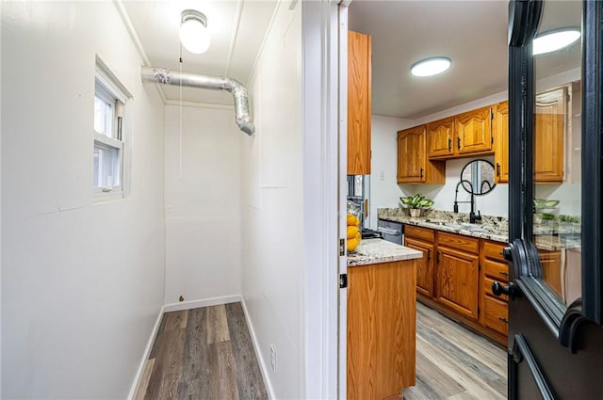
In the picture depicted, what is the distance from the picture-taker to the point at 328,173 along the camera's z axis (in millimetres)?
1055

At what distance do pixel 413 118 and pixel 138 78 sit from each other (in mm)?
3543

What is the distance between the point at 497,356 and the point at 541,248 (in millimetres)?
2064

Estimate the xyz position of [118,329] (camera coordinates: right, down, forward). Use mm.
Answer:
(-1026, 728, 1419)

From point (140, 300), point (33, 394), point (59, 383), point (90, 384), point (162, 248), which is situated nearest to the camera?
point (33, 394)

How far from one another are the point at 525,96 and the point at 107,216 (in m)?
1.77

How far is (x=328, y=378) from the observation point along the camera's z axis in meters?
1.08

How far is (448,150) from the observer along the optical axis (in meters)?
3.08

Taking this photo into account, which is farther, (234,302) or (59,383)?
(234,302)

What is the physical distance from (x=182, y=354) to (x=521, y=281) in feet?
7.77

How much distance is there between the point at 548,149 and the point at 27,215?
138cm

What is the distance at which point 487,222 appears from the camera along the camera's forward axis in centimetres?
294

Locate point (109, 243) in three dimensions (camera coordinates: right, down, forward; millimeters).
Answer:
(-1004, 227, 1327)

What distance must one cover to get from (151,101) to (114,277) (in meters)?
1.59

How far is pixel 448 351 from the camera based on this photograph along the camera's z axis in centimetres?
210

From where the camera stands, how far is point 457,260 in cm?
254

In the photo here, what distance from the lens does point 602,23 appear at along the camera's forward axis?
12.4 inches

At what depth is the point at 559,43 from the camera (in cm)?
56

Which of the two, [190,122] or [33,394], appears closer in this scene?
[33,394]

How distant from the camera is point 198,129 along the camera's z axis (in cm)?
294

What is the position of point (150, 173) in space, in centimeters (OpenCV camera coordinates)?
(-133, -23, 223)

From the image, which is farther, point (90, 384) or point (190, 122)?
point (190, 122)

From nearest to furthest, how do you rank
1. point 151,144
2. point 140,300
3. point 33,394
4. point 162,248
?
1. point 33,394
2. point 140,300
3. point 151,144
4. point 162,248
